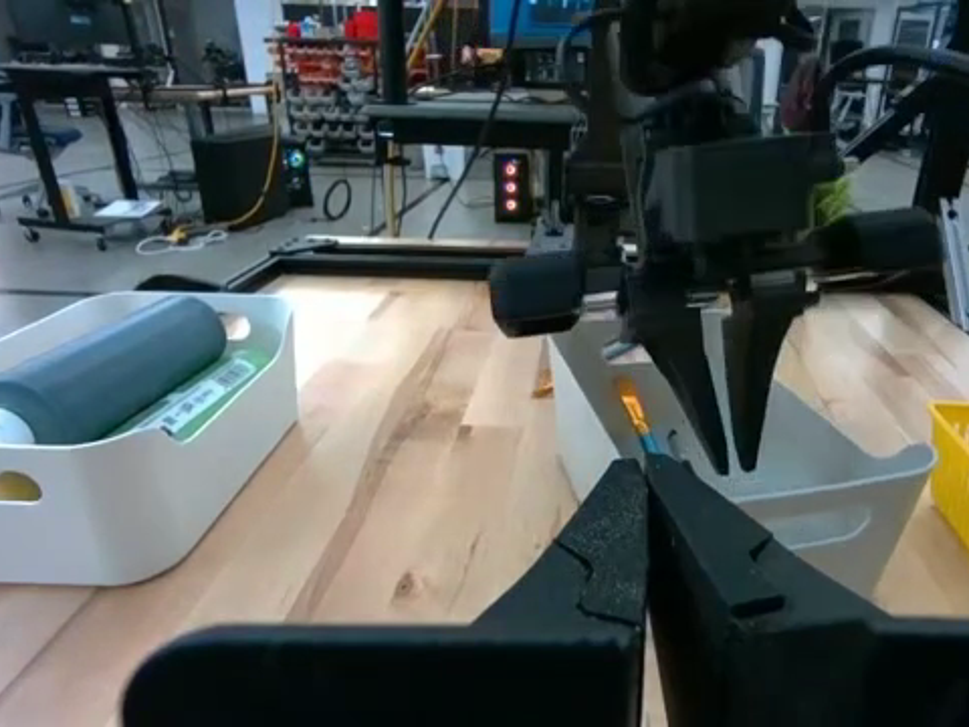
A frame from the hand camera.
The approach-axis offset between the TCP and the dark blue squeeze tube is 22 cm.
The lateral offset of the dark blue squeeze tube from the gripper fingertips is 26 cm to the left.
